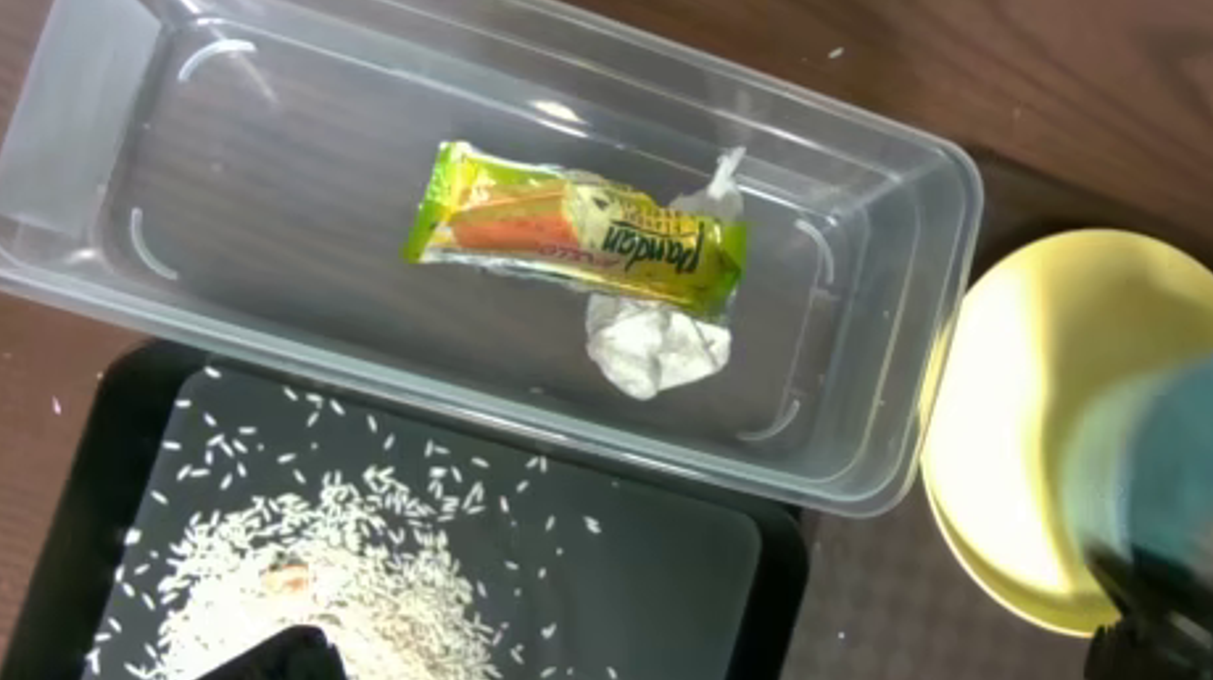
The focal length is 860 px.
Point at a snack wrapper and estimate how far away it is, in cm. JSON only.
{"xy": [512, 217], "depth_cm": 34.0}
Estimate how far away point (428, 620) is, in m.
0.355
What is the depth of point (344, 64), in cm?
36.0
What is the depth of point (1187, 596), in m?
0.298
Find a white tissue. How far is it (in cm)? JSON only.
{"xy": [655, 349], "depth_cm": 34.1}
